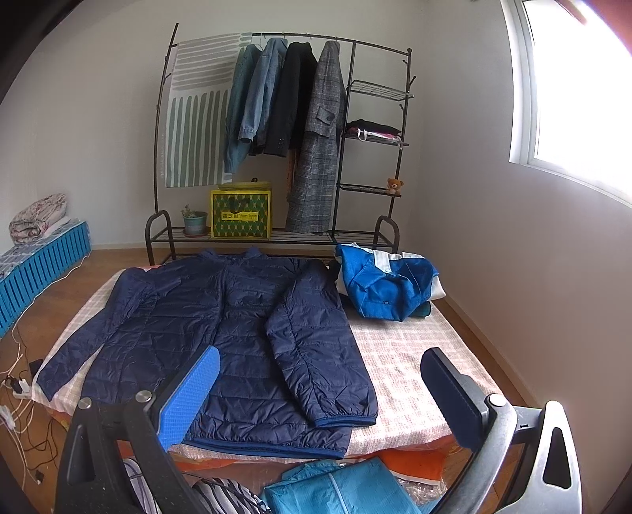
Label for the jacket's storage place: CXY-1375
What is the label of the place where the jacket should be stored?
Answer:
CXY-1375
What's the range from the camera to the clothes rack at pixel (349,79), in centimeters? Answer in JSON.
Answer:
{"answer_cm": 100.4}
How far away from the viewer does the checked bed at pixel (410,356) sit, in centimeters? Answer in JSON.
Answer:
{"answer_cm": 51.0}
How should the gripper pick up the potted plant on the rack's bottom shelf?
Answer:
Grip the pot gently around its sides and keep it upright, without squeezing the plant.
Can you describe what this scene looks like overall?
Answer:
It is a bright room with pale walls and a wooden floor, seen from behind a two-fingered gripper. Clothing is laid out on a low surface with a checked cover, and more clothes hang from a dark metal frame against the back wall. Cables lie on the floor to the left.
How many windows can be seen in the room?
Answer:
One window is visible.
